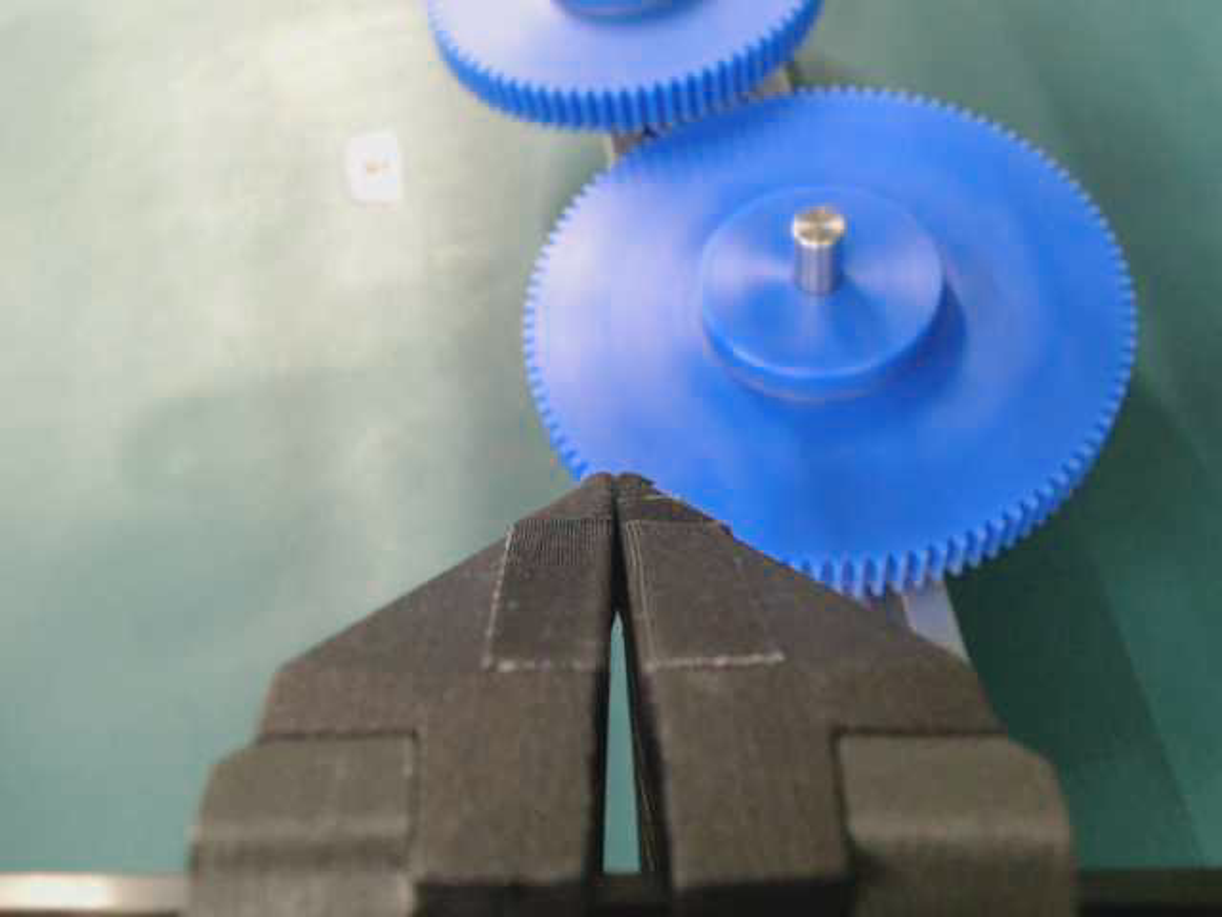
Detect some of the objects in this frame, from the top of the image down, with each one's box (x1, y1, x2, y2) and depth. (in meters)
1. blue plastic gear: [428, 0, 823, 132], 0.327 m
2. metal bar: [603, 61, 968, 659], 0.283 m
3. blue plastic gear: [523, 90, 1136, 594], 0.293 m
4. white sticker: [346, 130, 403, 203], 0.428 m
5. metal shaft: [792, 206, 848, 296], 0.284 m

